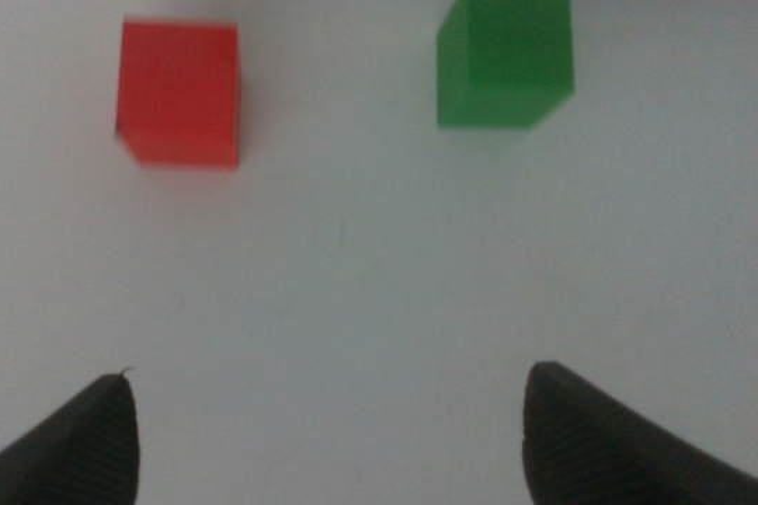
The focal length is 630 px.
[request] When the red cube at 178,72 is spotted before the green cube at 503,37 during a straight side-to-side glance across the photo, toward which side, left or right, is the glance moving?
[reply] Right
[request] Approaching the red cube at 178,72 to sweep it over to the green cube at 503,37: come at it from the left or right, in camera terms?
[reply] Left
